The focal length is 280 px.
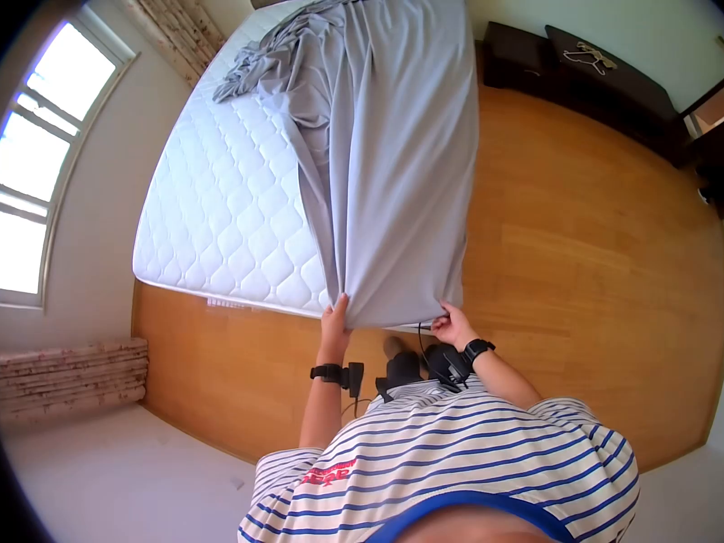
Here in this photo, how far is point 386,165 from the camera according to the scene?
2.405ft

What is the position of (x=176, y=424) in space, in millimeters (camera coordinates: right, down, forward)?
(-1768, 1320, 1840)

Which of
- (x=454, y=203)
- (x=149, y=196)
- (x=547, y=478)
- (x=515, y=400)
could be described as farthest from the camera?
(x=149, y=196)

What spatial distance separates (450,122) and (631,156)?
5.291 feet

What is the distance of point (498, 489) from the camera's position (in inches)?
5.43

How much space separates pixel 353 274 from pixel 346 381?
23.5cm

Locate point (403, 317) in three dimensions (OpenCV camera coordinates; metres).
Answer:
(0.092, 0.101, 0.609)

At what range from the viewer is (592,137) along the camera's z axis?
115.9cm

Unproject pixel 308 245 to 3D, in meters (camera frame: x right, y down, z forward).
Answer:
(-0.176, -0.085, 0.893)

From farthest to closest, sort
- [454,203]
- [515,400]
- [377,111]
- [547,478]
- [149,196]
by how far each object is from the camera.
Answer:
[149,196], [377,111], [454,203], [515,400], [547,478]

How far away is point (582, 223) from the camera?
1.178 meters

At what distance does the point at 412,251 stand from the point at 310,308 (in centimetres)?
38.7

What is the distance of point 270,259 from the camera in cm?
91.0

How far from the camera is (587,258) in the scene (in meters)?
1.192

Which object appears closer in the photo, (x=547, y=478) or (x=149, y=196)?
(x=547, y=478)

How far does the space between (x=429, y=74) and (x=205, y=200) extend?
1014 mm

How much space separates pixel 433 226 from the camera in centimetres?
70.4

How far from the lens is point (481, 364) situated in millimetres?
481

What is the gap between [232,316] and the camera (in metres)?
1.530

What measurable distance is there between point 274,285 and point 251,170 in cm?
46.9

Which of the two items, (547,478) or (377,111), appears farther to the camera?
(377,111)

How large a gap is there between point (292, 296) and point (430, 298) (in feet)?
1.499
